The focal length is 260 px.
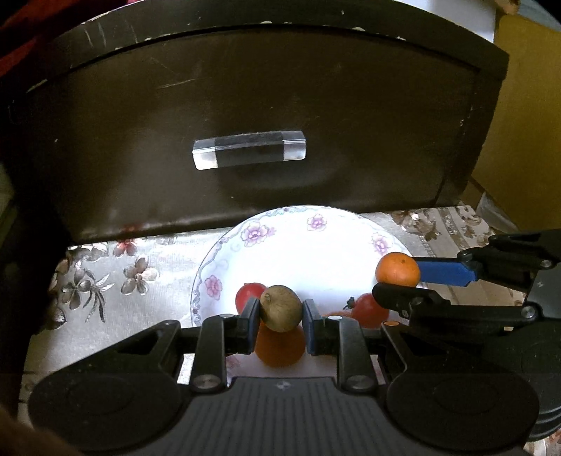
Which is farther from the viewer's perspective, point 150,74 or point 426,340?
point 150,74

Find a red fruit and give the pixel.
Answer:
(247,293)

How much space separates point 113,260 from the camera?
9.17 inches

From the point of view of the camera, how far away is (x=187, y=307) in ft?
0.680

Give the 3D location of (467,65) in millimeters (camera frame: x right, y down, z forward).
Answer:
(176, -169, 156)

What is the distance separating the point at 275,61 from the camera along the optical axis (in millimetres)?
156

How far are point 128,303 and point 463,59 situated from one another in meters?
0.385

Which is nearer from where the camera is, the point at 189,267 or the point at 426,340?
the point at 426,340

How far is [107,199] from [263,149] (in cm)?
16.3

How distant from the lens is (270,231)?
0.236 m

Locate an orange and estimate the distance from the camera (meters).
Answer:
(281, 347), 0.156 meters

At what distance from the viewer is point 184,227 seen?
0.847 ft

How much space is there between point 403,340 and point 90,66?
254 millimetres

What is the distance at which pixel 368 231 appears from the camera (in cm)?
22.8

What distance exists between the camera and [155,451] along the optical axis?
34mm

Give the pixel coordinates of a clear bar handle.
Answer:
[249,149]

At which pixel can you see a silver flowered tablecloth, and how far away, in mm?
[105,281], 218 mm

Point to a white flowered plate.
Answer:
[302,242]

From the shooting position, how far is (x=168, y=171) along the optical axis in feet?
0.683

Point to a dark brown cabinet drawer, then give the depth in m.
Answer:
(245,116), 0.186 m

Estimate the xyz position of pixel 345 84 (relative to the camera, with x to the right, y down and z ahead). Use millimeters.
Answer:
(50, -126, 175)

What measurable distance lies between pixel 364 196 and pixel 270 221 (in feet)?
0.345

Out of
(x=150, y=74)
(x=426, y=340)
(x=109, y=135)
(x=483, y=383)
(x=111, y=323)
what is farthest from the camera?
(x=111, y=323)
